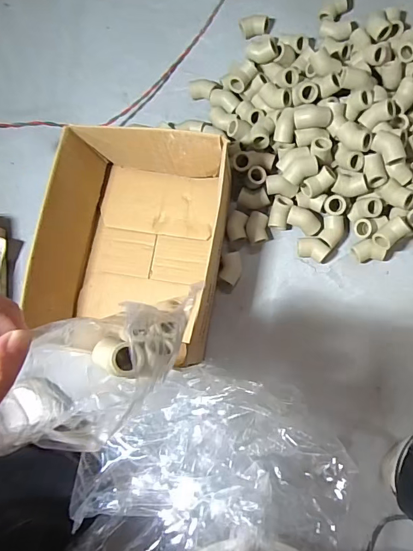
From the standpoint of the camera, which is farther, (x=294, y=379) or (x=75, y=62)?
(x=75, y=62)

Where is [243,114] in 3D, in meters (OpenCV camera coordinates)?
(0.058, -0.253, 0.604)

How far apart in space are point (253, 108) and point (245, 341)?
0.358m

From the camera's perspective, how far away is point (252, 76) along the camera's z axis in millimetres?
589

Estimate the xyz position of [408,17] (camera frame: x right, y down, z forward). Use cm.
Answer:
(32.6, -41.6, 60.0)

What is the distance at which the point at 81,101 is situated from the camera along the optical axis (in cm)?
65.9

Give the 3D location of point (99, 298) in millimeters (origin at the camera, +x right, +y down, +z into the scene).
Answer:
(-162, 34, 611)

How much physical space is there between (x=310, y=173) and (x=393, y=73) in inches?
8.20

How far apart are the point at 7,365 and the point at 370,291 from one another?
0.500 m

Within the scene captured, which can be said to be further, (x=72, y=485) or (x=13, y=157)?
(x=13, y=157)

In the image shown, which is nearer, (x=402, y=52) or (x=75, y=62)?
(x=402, y=52)

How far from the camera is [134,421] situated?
1.593 ft

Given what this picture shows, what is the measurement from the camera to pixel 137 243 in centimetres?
62.5

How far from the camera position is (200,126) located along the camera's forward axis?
610mm

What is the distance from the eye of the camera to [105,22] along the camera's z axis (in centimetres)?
68.0

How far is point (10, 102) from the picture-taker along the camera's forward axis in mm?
671

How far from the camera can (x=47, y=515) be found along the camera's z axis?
41.7 cm

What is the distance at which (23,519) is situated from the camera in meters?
0.397

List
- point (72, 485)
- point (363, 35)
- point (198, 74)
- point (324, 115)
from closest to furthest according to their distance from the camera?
point (72, 485) < point (324, 115) < point (363, 35) < point (198, 74)

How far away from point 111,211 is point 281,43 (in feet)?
1.216

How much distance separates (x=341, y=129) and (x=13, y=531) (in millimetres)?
586

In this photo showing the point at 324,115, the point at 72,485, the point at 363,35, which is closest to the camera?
the point at 72,485

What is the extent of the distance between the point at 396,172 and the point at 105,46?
0.525 m
